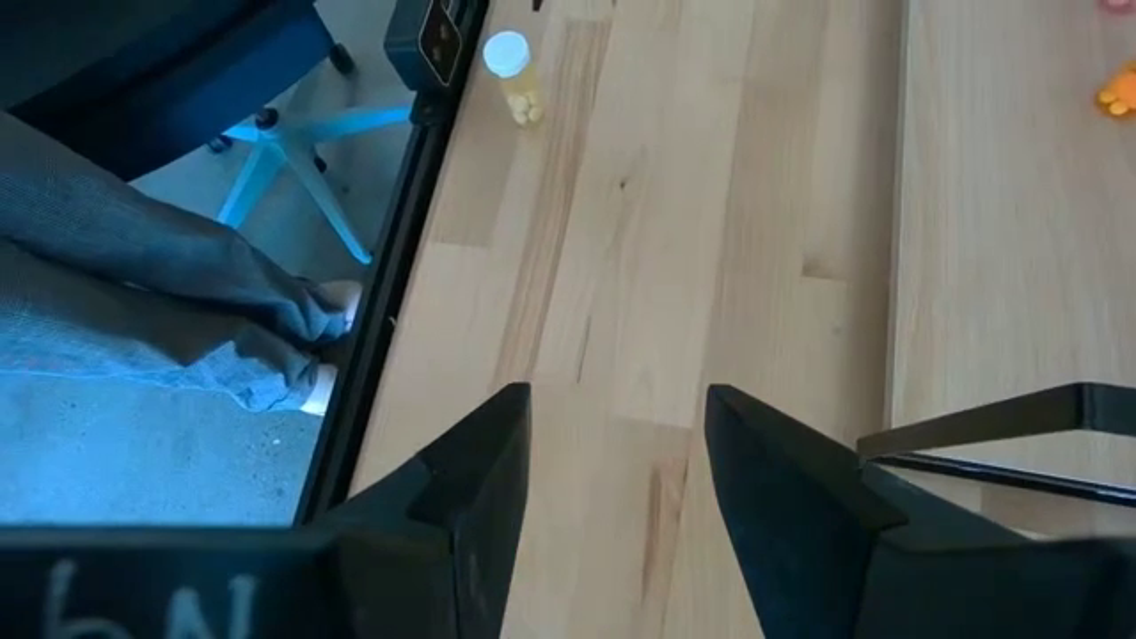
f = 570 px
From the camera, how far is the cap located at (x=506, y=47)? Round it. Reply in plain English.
The cap located at (x=506, y=47) has a depth from the camera of 33 centimetres.
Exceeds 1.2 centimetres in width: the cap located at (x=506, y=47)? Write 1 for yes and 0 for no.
1
